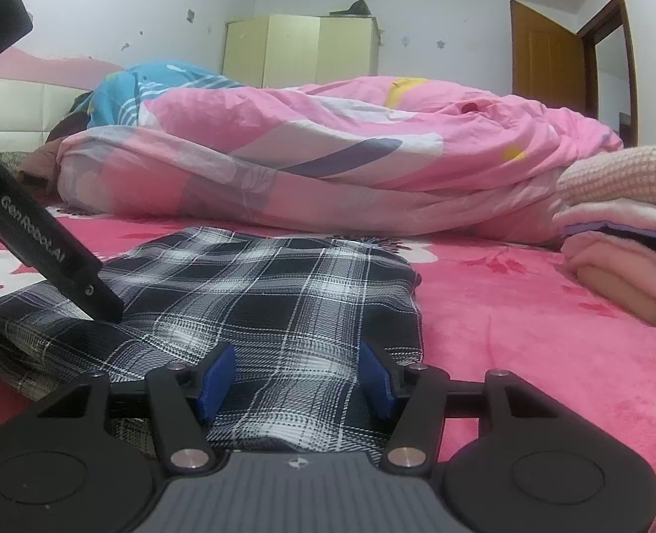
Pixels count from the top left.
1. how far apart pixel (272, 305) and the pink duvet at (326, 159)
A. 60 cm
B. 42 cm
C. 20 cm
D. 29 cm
B
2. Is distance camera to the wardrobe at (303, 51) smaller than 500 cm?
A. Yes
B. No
A
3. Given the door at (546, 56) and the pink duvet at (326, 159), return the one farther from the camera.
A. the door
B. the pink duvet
A
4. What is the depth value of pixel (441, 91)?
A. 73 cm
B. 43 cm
A
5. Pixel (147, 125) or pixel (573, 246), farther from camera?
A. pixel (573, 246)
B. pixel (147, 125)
B
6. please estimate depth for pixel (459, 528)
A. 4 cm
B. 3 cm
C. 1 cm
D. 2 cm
A
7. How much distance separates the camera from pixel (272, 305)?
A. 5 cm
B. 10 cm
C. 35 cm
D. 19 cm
D
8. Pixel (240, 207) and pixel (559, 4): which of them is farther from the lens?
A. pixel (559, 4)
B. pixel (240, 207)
A
